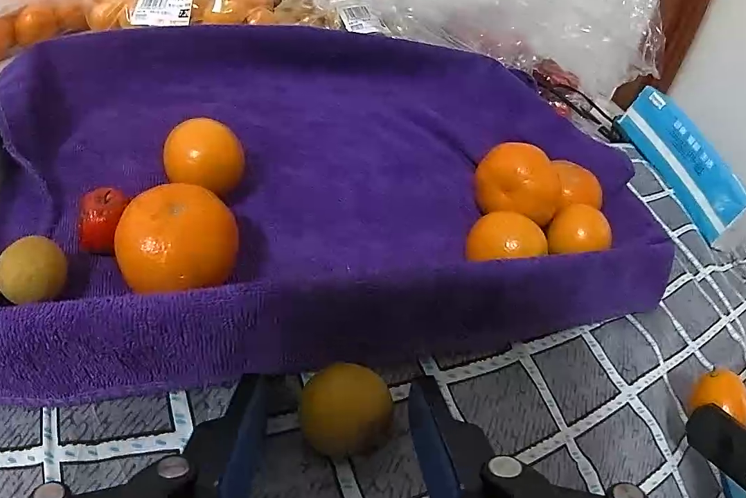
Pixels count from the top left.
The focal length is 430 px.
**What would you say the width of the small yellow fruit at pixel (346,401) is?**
2.5 cm

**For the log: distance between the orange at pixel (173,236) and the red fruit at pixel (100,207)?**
3.8 cm

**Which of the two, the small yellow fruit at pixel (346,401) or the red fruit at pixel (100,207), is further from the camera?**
the red fruit

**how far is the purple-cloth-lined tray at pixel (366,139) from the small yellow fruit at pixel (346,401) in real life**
15.7 cm

